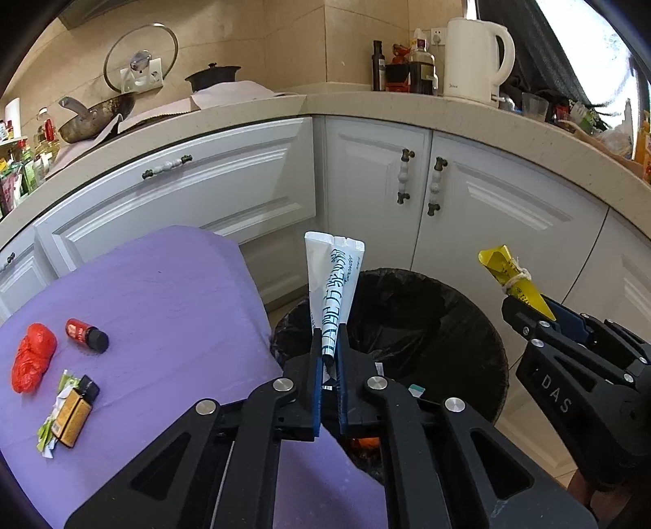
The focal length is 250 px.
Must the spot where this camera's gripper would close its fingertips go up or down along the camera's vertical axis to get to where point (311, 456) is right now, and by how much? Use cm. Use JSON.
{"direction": "down", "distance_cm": 6.7}

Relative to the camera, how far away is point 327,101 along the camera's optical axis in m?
0.518

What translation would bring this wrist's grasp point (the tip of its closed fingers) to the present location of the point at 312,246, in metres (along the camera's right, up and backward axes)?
(-0.010, 0.051, -0.018)

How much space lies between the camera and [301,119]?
0.566 meters

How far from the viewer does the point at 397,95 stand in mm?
365

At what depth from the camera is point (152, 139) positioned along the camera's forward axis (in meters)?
0.395

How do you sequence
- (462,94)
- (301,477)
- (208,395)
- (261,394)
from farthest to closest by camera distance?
(462,94)
(208,395)
(301,477)
(261,394)

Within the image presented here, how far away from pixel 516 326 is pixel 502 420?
0.628 meters

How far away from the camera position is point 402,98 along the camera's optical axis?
0.363 metres

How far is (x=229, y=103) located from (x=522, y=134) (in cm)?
60.7

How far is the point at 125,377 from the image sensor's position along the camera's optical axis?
14.0 centimetres

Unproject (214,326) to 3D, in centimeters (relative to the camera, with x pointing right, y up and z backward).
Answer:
(-9.4, -4.3, -18.6)

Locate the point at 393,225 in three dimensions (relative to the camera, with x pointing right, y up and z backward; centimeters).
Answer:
(15.3, 11.4, -57.5)

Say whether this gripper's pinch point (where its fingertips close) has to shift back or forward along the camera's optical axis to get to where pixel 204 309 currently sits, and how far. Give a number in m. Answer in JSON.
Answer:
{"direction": "forward", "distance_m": 0.070}

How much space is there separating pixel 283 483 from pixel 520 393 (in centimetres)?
59.4

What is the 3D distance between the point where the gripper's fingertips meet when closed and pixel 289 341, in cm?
17.2

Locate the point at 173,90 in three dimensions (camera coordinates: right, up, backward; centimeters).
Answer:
(-66.4, 78.1, -68.7)

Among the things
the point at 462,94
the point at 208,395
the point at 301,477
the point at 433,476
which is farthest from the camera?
the point at 462,94

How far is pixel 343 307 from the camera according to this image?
12.7 cm

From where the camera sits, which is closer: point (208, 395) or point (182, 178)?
point (208, 395)

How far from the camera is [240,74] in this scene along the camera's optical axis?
82.6cm

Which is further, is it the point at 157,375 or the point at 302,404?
the point at 157,375

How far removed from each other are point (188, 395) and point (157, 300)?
12.1cm

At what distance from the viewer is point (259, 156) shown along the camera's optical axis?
0.561 m

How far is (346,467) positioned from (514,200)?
16.69 inches

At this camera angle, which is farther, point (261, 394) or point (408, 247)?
point (408, 247)

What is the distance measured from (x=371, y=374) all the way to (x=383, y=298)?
0.943ft
